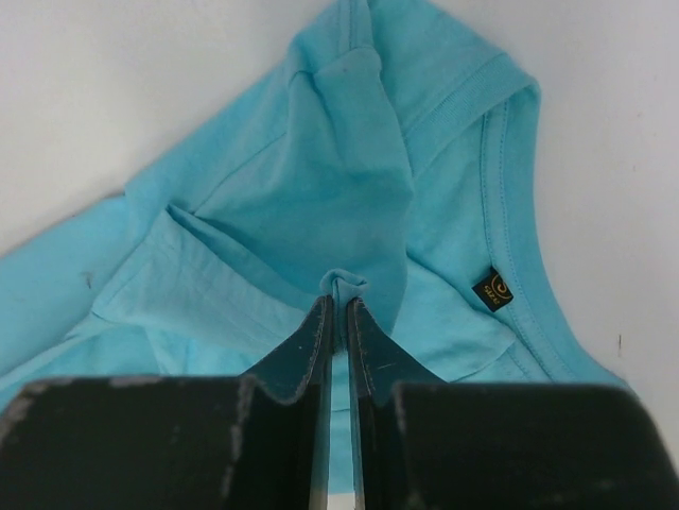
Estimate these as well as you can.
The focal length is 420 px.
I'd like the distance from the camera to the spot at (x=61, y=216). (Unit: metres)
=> 0.255 metres
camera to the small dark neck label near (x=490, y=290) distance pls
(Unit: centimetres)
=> 20.1 centimetres
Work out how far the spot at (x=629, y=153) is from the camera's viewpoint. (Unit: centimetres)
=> 17.8 centimetres
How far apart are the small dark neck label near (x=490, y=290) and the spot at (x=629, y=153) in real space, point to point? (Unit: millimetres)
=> 85 millimetres
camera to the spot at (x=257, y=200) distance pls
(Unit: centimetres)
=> 21.7 centimetres
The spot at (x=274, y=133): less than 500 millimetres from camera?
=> Yes
